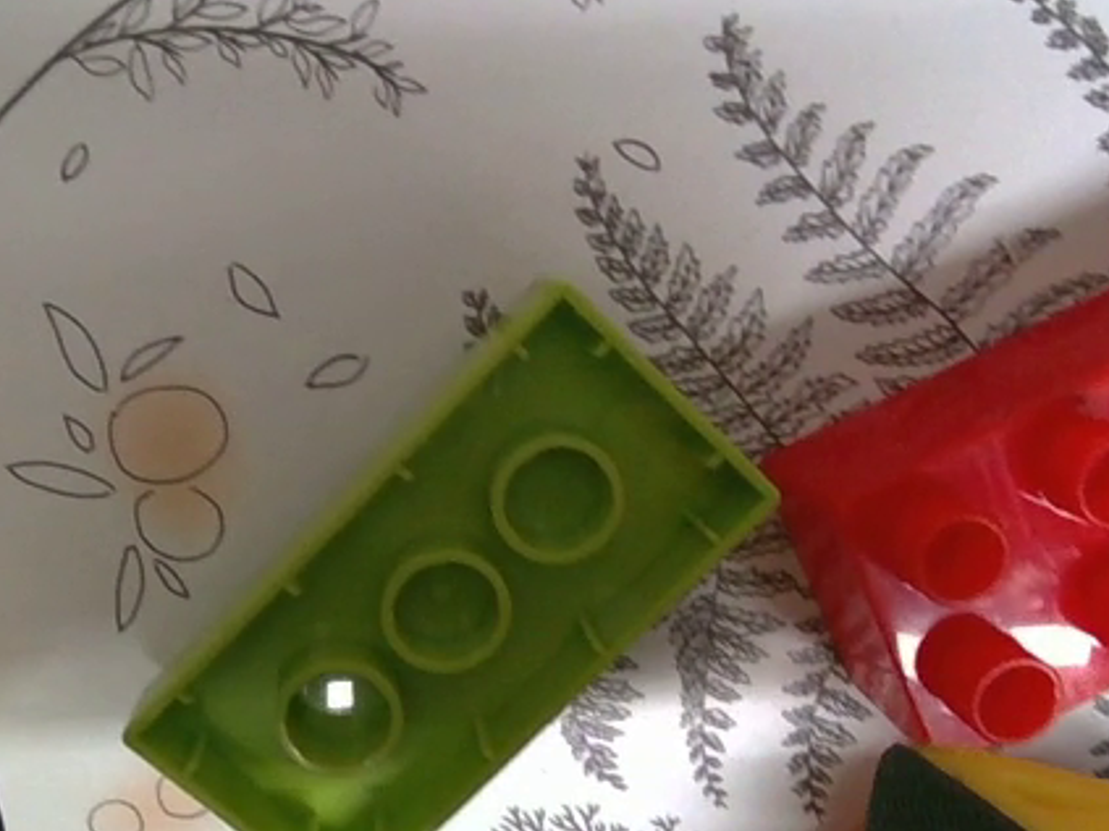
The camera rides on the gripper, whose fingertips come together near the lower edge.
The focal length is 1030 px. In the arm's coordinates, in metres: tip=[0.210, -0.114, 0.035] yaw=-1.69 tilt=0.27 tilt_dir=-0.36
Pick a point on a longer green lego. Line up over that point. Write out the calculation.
Longer green lego: at (557, 499)
Spot straight below the gripper: (420, 716)
Error right in the picture ≈ 0.014 m
Error up in the picture ≈ 0.024 m
Picture right, in the arm's axes = (cos(yaw), sin(yaw)) = (cos(-1.69), sin(-1.69)) = (-0.119, -0.993)
Picture up, in the arm's axes = (-sin(yaw), cos(yaw)) = (0.993, -0.119)
Move = error right × picture right + error up × picture up = 0.014 × (-0.119, -0.993) + 0.024 × (0.993, -0.119) = (0.022, -0.017) m
Goal = tip + move = (0.210, -0.114) + (0.022, -0.017) = (0.232, -0.131) m
Distance to move = √(0.022² + (-0.017)²) = 0.028 m
Lined up already (within 0.02 m)? 0.028 ≥ 0.02, so no
